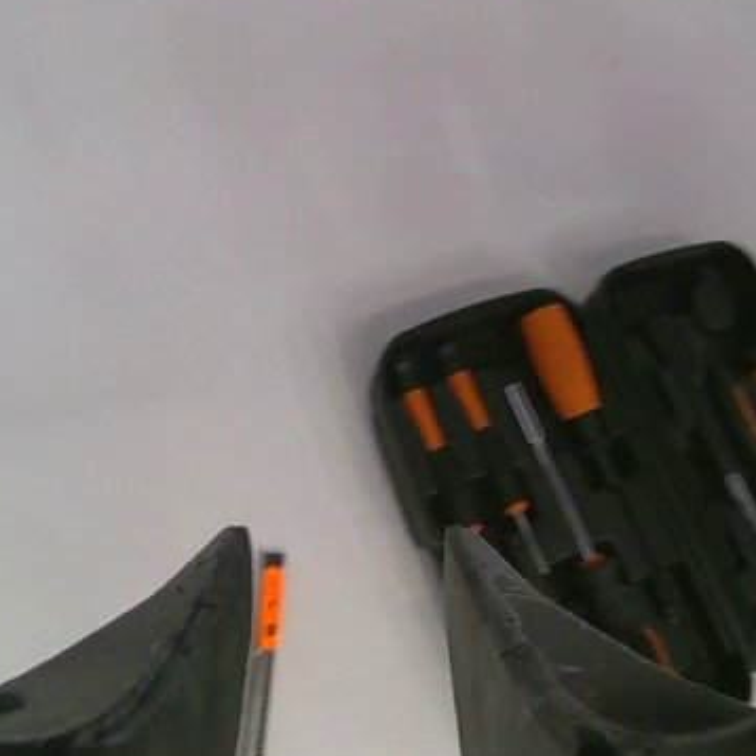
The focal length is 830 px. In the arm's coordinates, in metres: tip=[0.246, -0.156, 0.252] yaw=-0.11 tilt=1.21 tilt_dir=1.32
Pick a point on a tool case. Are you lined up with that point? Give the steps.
Tool case: pixel (712, 389)
Spot straight below the gripper: (168, 646)
Offset right in the image ≈ 0.313 m
Offset up in the image ≈ 0.155 m
Image right, in the arm's axes = (cos(yaw), sin(yaw)) = (cos(-0.11), sin(-0.11)) = (0.994, -0.110)
Image up, in the arm's axes = (-sin(yaw), cos(yaw)) = (0.110, 0.994)
Move = offset right * image right + offset up * image up = 0.313 * (0.994, -0.110) + 0.155 * (0.110, 0.994) = (0.328, 0.120) m
New position = tip + move = (0.246, -0.156) + (0.328, 0.120) = (0.574, -0.036) m
Distance to move = sqrt(0.328^2 + 0.120^2) = 0.349 m
Lined up (within 0.02 m)? 0.349 >= 0.02, so no
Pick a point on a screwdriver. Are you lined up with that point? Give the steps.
Screwdriver: pixel (463, 385)
Spot straight below the gripper: (168, 646)
Offset right in the image ≈ 0.140 m
Offset up in the image ≈ 0.133 m
Image right, in the arm's axes = (cos(yaw), sin(yaw)) = (cos(-0.11), sin(-0.11)) = (0.994, -0.110)
Image up, in the arm's axes = (-sin(yaw), cos(yaw)) = (0.110, 0.994)
Move = offset right * image right + offset up * image up = 0.140 * (0.994, -0.110) + 0.133 * (0.110, 0.994) = (0.154, 0.117) m
New position = tip + move = (0.246, -0.156) + (0.154, 0.117) = (0.400, -0.039) m
Distance to move = sqrt(0.154^2 + 0.117^2) = 0.193 m
Lined up (within 0.02 m)? 0.193 >= 0.02, so no
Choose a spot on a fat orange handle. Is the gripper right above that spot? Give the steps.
Fat orange handle: pixel (556, 349)
Spot straight below the gripper: (168, 646)
Offset right in the image ≈ 0.194 m
Offset up in the image ≈ 0.158 m
Image right, in the arm's axes = (cos(yaw), sin(yaw)) = (cos(-0.11), sin(-0.11)) = (0.994, -0.110)
Image up, in the arm's axes = (-sin(yaw), cos(yaw)) = (0.110, 0.994)
Move = offset right * image right + offset up * image up = 0.194 * (0.994, -0.110) + 0.158 * (0.110, 0.994) = (0.210, 0.136) m
New position = tip + move = (0.246, -0.156) + (0.210, 0.136) = (0.456, -0.020) m
Distance to move = sqrt(0.210^2 + 0.136^2) = 0.250 m
Lined up (within 0.02 m)? 0.250 >= 0.02, so no
